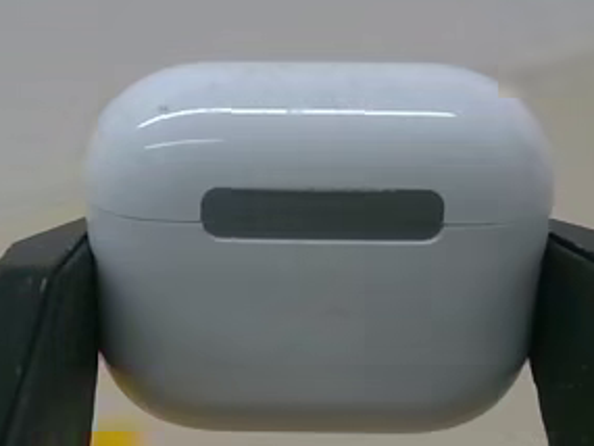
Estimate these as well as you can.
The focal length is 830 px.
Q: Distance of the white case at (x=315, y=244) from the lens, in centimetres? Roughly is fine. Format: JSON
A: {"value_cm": 9}
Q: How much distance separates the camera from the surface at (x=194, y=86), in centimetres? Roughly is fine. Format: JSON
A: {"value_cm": 9}
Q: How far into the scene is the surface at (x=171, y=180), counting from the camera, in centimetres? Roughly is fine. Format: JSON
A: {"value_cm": 8}
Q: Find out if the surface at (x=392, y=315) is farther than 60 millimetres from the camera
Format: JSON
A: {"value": true}
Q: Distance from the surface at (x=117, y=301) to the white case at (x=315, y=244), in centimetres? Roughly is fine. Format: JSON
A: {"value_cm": 2}
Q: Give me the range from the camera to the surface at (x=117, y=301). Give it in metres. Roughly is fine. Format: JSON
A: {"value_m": 0.09}
